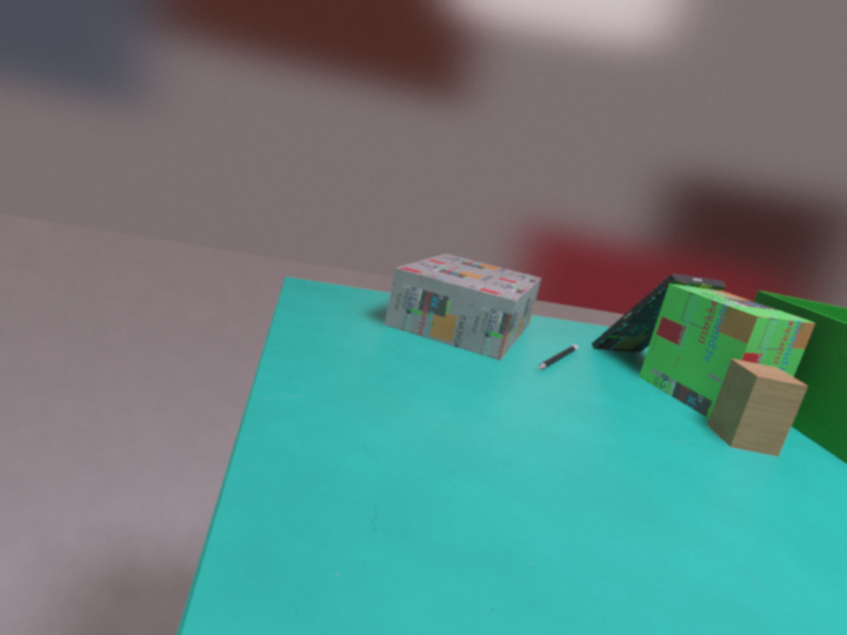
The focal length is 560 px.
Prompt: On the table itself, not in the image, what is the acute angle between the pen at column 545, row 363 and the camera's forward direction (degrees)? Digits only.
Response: 29

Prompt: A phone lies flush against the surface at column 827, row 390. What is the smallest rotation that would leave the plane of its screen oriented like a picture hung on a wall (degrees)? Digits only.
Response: 0

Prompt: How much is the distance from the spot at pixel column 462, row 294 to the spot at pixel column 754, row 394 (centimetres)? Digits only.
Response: 25.4

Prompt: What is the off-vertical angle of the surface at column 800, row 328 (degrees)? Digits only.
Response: 1

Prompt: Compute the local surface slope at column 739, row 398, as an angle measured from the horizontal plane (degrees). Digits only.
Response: 90

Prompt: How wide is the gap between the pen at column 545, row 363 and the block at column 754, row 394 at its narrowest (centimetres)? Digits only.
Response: 14.3

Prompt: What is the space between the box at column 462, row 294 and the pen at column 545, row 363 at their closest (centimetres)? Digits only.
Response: 3.5

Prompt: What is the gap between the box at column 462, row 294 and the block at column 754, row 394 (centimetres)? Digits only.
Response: 18.5

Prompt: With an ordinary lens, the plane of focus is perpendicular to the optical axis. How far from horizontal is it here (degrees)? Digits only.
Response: 75

